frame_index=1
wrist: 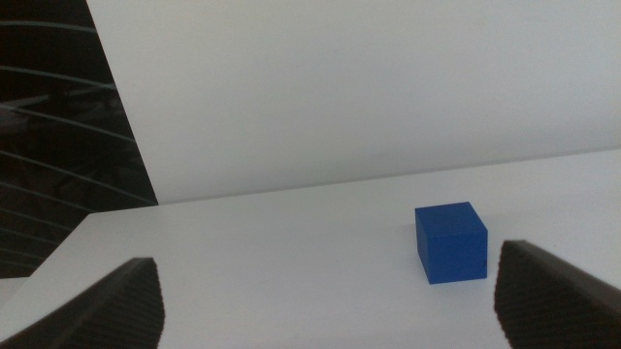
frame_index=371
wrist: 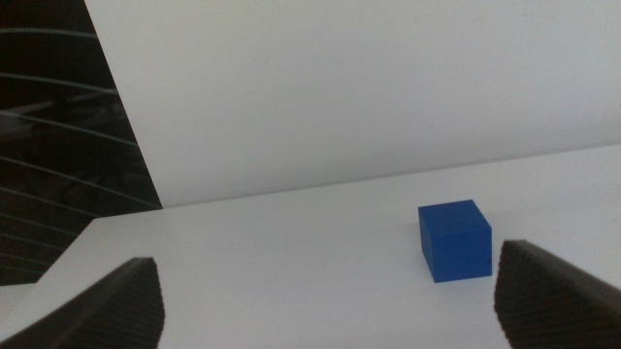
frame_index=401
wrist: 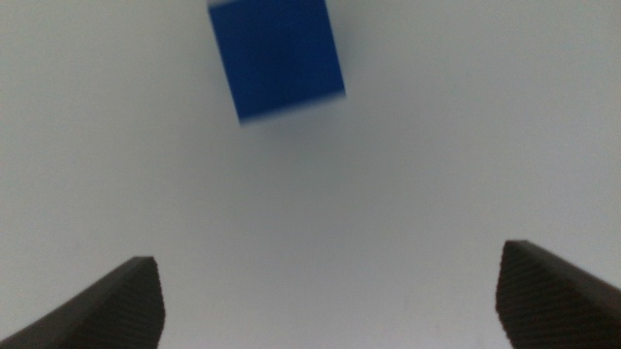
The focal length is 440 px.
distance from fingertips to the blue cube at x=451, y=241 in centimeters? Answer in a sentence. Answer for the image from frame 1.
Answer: The straight-line distance between the gripper tips and the blue cube at x=451, y=241 is 27.7 centimetres.
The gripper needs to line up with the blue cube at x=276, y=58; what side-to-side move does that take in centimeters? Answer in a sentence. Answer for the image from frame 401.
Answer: The left/right gap between the gripper fingers and the blue cube at x=276, y=58 measures 1.8 centimetres to the left.
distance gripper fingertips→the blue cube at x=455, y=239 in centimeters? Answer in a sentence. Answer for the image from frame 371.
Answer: From the fingertips, the distance to the blue cube at x=455, y=239 comes to 27.8 centimetres.
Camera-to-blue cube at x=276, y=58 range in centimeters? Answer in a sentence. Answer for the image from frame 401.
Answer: Seen from the camera, the blue cube at x=276, y=58 lies at a depth of 18.9 centimetres.
